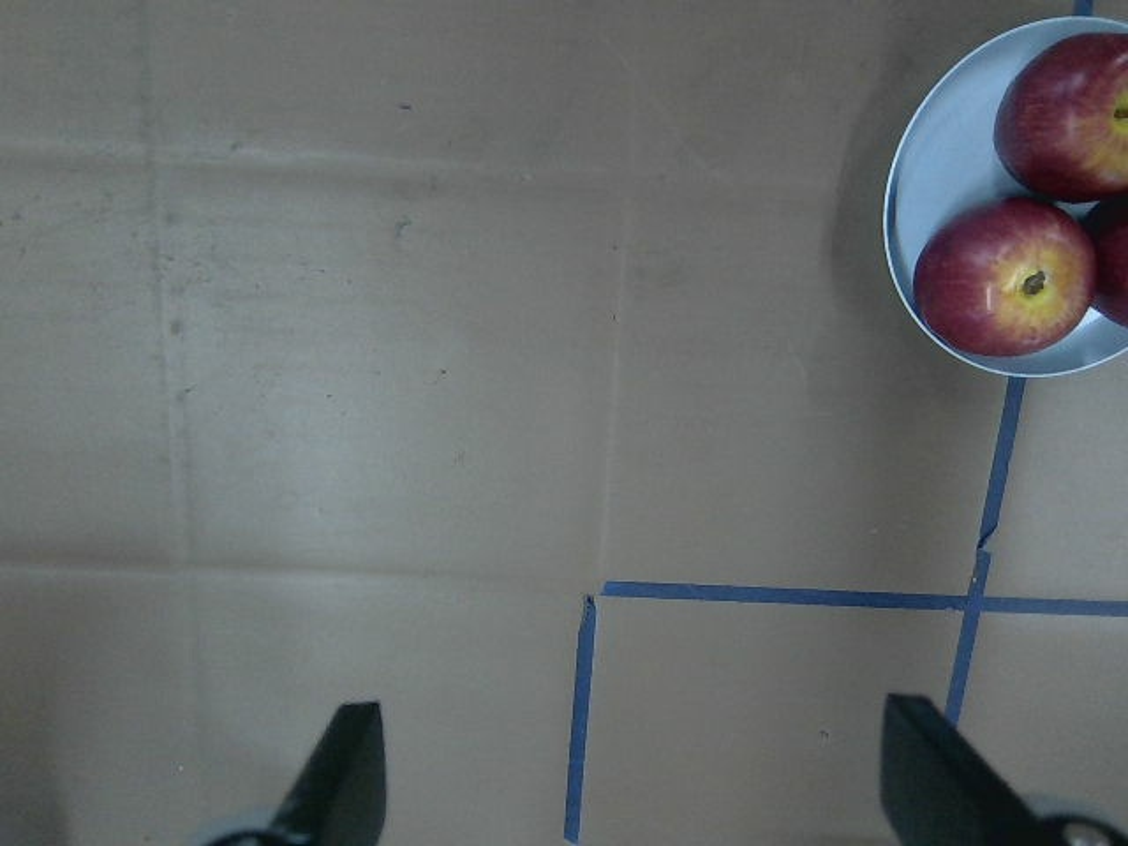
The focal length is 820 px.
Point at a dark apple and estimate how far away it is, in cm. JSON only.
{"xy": [1005, 277], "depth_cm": 38.5}
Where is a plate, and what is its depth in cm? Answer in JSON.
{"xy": [945, 171], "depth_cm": 43.1}
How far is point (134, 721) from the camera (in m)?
0.515
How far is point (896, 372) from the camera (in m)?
0.466
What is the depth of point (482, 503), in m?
0.482
